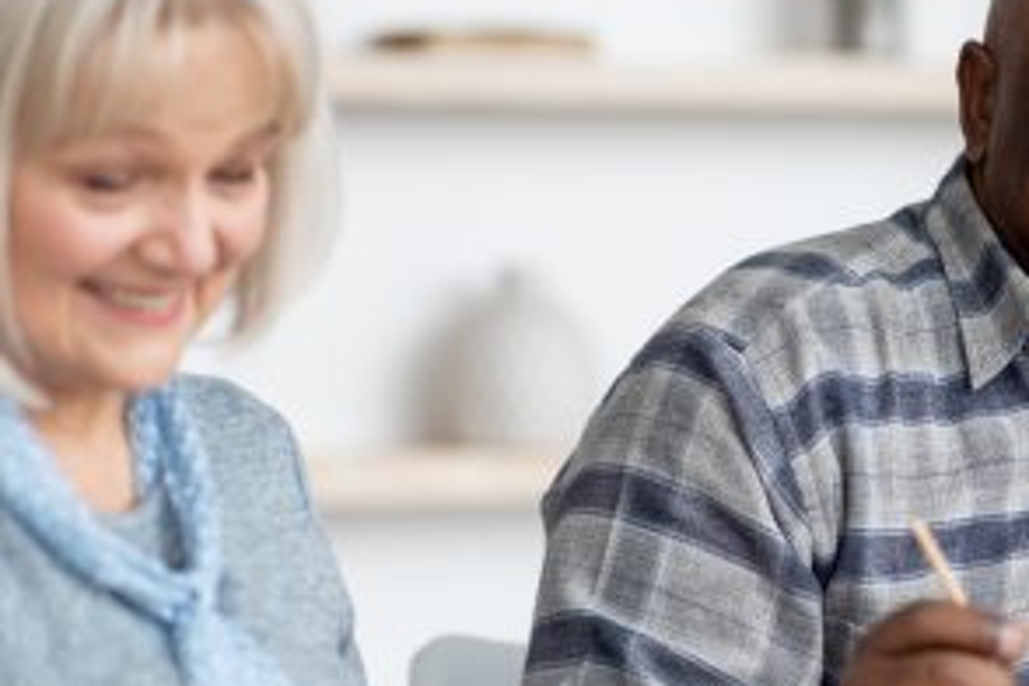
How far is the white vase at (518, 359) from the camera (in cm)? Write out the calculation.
Edges: (512, 265), (512, 450)
Actual size ≈ 13.5 cm
Size in the image = 450 - 265 = 185 px
Focal length ≈ 5130 px
Depth = focal length · actual size / size in the image = 5130 · 13.5 / 185 = 374.4 cm
